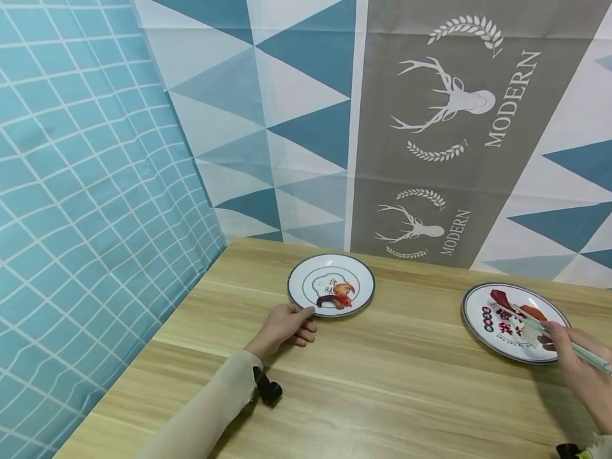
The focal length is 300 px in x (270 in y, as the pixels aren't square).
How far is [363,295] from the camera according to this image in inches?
25.43

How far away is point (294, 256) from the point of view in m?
0.768

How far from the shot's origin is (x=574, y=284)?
2.058 feet

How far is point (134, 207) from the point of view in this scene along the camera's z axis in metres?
0.585

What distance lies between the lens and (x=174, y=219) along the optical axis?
679 millimetres

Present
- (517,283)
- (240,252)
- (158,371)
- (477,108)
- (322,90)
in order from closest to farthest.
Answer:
(477,108) → (322,90) → (158,371) → (517,283) → (240,252)

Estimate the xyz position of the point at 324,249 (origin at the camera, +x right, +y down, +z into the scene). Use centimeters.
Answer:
(5.0, 5.9, 78.1)

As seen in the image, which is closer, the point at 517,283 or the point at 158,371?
the point at 158,371

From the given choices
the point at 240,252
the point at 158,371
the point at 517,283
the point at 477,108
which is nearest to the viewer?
the point at 477,108

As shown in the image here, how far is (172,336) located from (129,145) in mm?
410

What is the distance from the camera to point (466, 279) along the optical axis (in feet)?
2.206

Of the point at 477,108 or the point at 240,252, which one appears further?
the point at 240,252

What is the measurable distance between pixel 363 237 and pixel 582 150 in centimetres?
44.9

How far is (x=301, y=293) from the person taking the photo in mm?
667

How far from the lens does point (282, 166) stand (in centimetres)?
64.7

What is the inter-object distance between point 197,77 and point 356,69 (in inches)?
11.35

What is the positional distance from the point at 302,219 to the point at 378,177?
239 millimetres

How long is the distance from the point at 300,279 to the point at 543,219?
0.526 metres

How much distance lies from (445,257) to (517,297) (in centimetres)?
17.1

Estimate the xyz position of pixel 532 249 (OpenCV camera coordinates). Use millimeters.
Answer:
(484, 47, 597)

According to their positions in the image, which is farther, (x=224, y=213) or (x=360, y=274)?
(x=224, y=213)

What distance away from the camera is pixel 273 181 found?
2.267 feet

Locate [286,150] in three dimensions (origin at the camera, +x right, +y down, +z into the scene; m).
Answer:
(-0.039, -0.181, 0.615)
